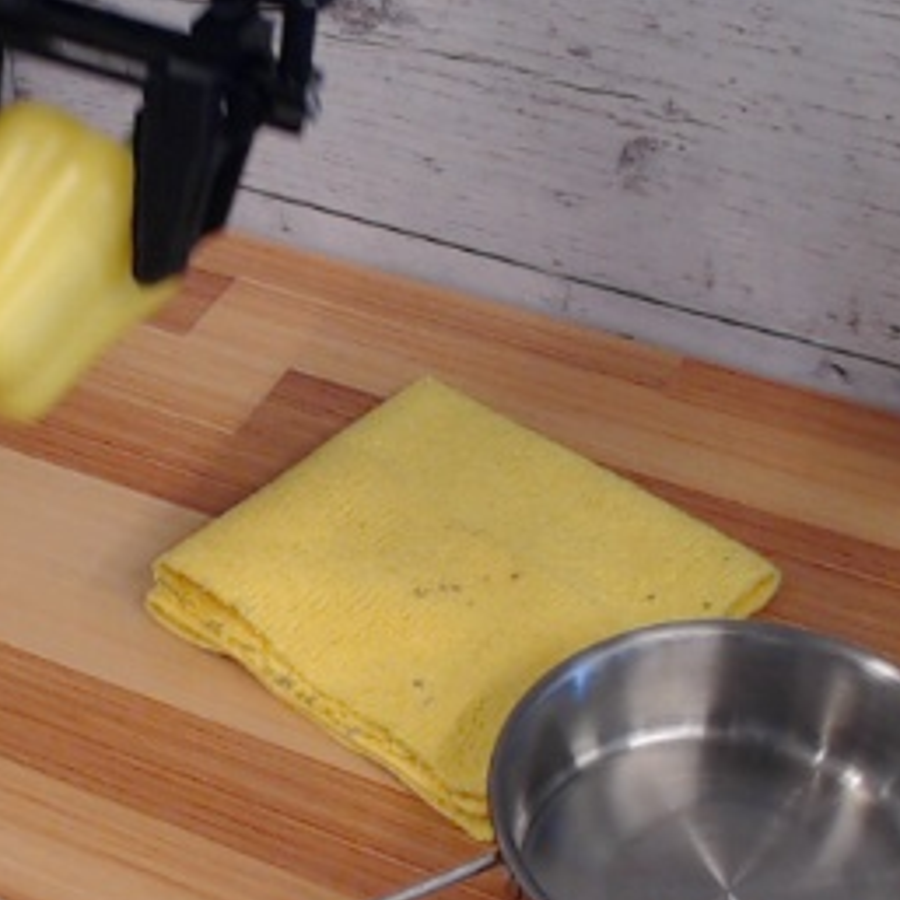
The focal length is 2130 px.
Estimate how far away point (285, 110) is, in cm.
40.3
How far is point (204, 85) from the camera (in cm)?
39.6
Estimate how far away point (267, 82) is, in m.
0.40
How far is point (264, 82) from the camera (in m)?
0.40
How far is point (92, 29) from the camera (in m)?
0.41
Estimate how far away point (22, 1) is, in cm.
41.5
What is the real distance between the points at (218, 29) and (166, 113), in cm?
1.8
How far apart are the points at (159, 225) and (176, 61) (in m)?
0.04
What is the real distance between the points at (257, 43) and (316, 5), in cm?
2.2
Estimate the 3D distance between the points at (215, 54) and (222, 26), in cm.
0.6
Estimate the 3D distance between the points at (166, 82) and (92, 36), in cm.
2.2
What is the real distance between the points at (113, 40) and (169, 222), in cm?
3.6
